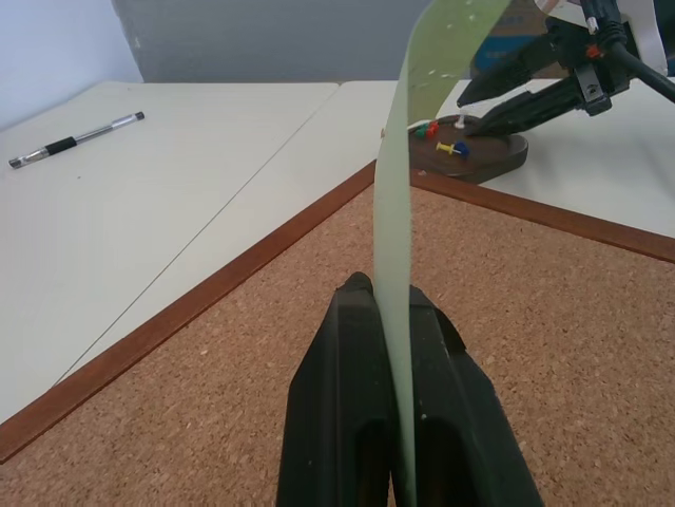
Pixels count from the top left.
| camera distance pixel (37, 401) minus pixel (481, 372) | 11 cm |
| larger camera distance pixel (153, 276) or pixel (652, 356) | pixel (153, 276) |
| depth of pixel (474, 273) | 20 cm |
| closer one (pixel (673, 38), pixel (449, 141)) | pixel (673, 38) |
